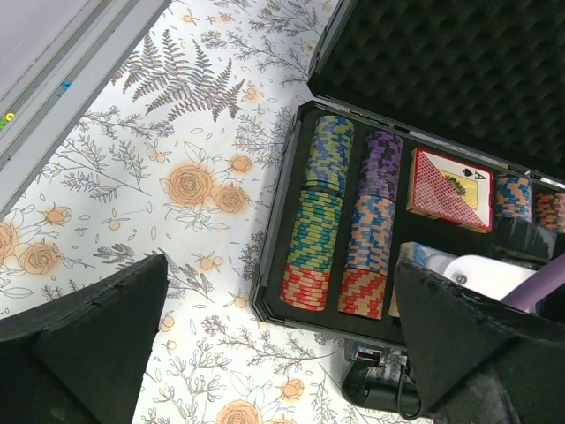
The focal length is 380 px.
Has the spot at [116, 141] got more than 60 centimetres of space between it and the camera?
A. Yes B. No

B

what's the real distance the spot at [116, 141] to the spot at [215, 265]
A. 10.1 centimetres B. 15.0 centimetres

B

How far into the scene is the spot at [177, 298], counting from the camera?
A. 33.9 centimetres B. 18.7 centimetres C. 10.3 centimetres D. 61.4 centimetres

A

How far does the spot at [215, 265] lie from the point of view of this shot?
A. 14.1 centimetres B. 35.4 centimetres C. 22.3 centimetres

B

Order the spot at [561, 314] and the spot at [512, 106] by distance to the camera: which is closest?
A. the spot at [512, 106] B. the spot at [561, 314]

B

